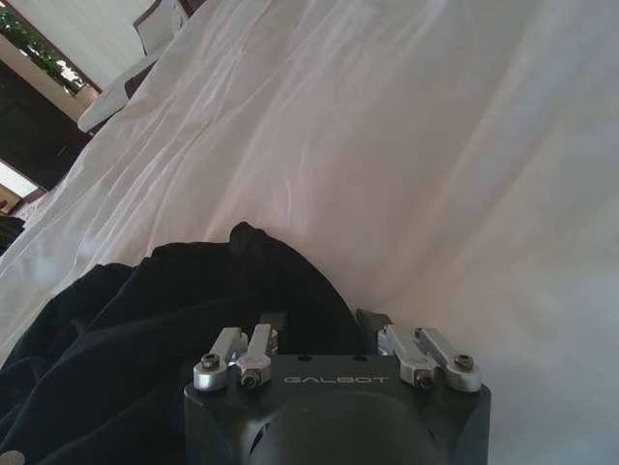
In terms of depth, which comes first from the camera: the point at x=156, y=37 or the point at x=278, y=51?
=> The point at x=278, y=51, by the look of it.
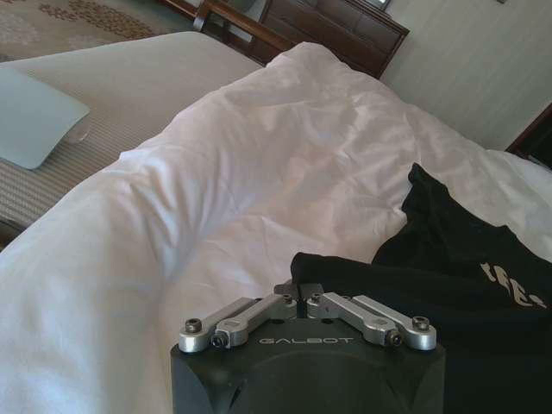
In terms of depth, which comes first from the camera: the point at x=294, y=137 or the point at x=446, y=13?
=> The point at x=294, y=137, by the look of it.
